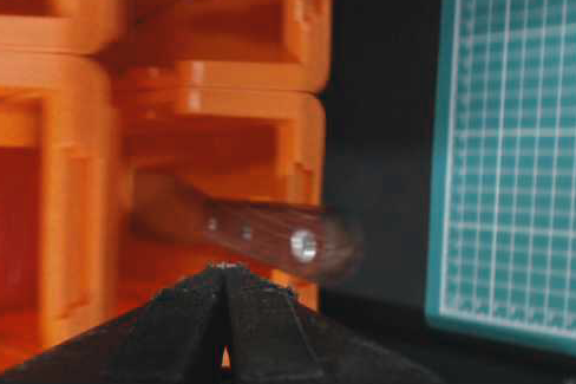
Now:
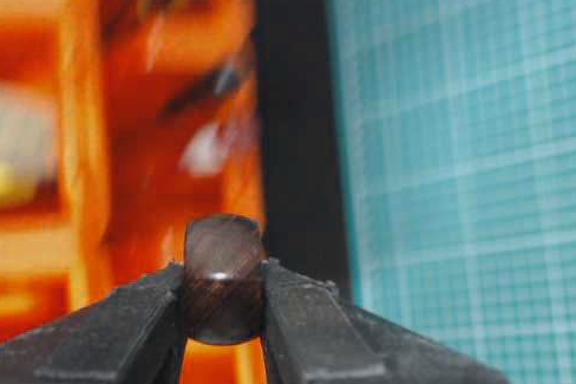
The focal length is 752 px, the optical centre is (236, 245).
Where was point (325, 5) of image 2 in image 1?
out of view
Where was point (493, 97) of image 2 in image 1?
out of view
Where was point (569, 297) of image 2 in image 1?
out of view
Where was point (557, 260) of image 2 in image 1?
out of view
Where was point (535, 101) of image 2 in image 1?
out of view
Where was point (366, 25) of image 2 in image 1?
out of view
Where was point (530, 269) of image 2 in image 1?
out of view
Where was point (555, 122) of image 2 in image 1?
out of view
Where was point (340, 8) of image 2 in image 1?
out of view
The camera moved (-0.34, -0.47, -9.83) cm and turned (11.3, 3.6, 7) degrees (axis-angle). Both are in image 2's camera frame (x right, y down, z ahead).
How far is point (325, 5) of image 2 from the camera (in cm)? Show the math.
Match in image 1: out of view, so can't triangulate
Depth by eye ~ 55.5 cm
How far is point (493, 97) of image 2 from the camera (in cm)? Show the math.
Match in image 1: out of view, so can't triangulate
Depth by eye ~ 46.2 cm
